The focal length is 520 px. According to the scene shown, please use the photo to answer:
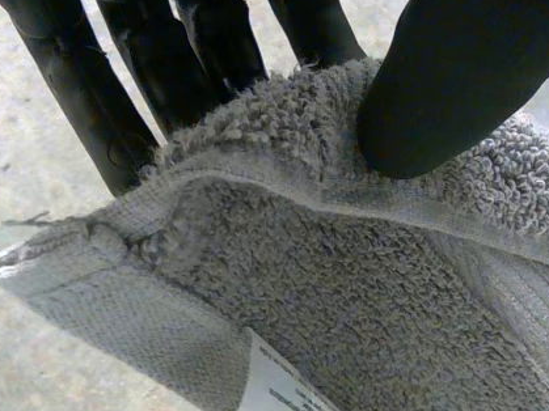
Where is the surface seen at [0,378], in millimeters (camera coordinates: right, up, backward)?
(-326, -207, -612)

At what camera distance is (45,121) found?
0.656m

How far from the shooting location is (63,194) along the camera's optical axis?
2.151 ft

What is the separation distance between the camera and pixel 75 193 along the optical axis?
2.170 feet

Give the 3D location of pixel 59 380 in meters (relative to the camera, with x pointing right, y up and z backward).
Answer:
(-0.265, -0.216, -0.636)

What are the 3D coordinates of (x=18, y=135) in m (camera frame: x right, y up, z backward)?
(-0.320, 0.088, -0.640)

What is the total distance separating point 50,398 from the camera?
630 millimetres

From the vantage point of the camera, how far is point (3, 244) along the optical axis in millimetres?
626

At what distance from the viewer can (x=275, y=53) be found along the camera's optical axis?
773 mm

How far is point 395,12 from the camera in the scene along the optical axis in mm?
890

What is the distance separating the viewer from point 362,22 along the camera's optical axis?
862 mm

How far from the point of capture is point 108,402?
655 millimetres
